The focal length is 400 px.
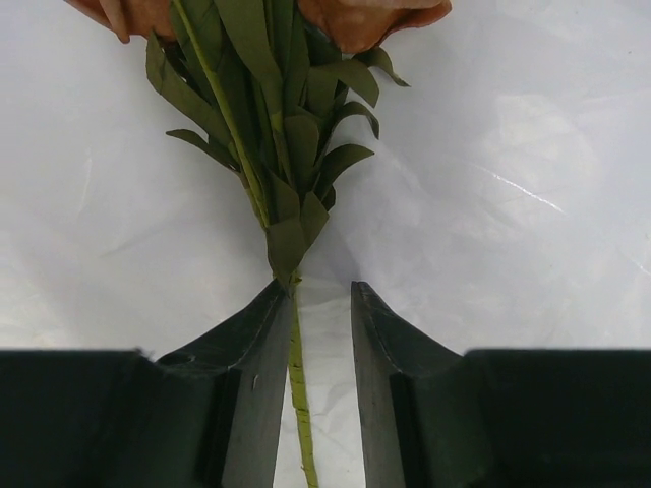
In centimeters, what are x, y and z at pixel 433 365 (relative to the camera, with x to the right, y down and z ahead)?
(2.0, 2.2, 7.2)

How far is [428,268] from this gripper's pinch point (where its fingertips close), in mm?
42

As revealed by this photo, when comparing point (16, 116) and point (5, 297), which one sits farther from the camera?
point (5, 297)

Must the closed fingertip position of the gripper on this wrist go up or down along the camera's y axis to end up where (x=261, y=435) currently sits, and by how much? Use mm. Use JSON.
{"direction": "down", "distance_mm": 25}

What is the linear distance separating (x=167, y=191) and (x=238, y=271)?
0.132 feet

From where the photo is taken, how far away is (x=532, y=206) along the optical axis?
0.140 m

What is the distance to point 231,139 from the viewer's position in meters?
0.121

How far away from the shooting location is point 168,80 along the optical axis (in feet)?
0.381

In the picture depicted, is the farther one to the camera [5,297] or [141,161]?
[5,297]

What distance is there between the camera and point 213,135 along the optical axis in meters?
0.126

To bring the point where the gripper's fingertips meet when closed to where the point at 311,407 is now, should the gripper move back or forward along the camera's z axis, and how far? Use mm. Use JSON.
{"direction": "forward", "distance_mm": 25}

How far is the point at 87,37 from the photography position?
0.135 metres

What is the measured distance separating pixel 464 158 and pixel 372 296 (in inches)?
2.28

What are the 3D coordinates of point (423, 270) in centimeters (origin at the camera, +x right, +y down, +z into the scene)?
(3.7, 1.0, 15.1)

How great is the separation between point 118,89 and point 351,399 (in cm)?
15.1

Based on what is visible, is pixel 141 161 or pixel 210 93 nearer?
pixel 210 93

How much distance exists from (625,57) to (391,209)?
86 millimetres

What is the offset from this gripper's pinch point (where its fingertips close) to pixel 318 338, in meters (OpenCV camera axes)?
(0.000, 0.021, 0.014)

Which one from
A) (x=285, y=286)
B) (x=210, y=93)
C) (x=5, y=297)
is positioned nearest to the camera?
(x=210, y=93)

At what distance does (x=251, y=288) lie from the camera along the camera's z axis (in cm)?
15.8

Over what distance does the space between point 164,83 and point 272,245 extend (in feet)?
0.193

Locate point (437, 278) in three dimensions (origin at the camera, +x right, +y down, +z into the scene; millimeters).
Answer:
(42, 13, 151)

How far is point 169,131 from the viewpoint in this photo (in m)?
0.136

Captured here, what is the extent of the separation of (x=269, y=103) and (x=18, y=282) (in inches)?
5.31

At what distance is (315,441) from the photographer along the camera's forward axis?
0.180 meters

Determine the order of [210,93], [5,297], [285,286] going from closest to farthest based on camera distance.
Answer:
1. [210,93]
2. [285,286]
3. [5,297]

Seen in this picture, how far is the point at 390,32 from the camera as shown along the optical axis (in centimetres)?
11.5
